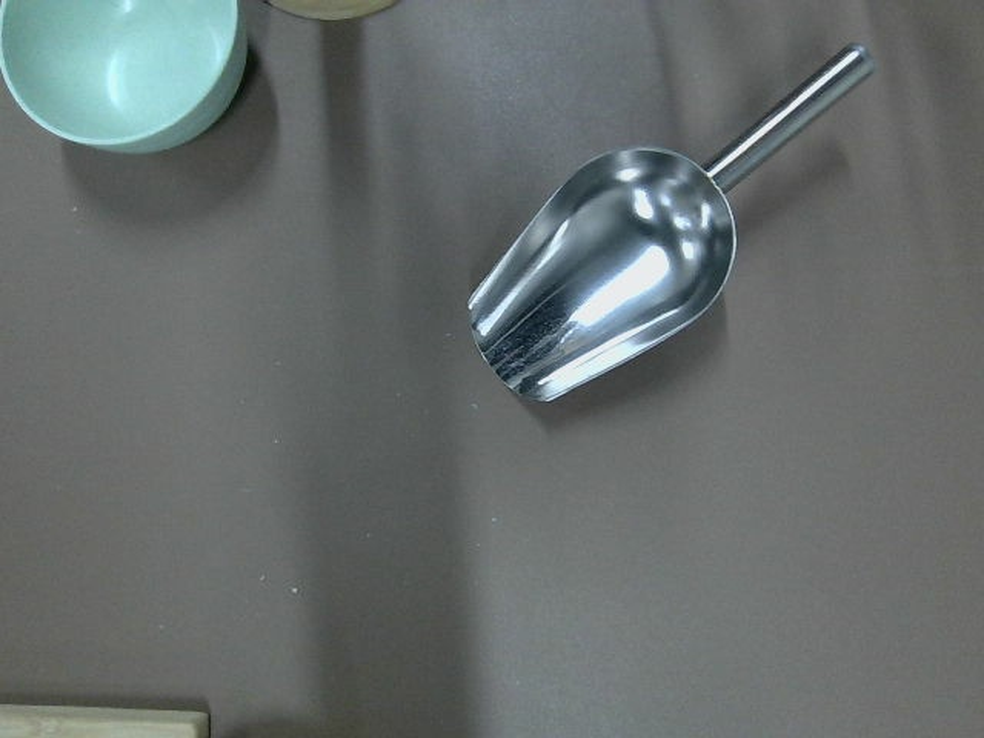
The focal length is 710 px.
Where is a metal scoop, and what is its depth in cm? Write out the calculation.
Location: (623, 257)
Opposite edges: (499, 373), (852, 45)
Size in pixels = √((852 - 499)² + (373 - 45)²) = 482 px
Physical size ≈ 23.5 cm
Distance from the camera = focal length × physical size / size in pixels = 710 × 23.5 / 482 = 34.6 cm
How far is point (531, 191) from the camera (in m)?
0.40
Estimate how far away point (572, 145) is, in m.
0.40
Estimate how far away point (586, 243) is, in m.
0.37
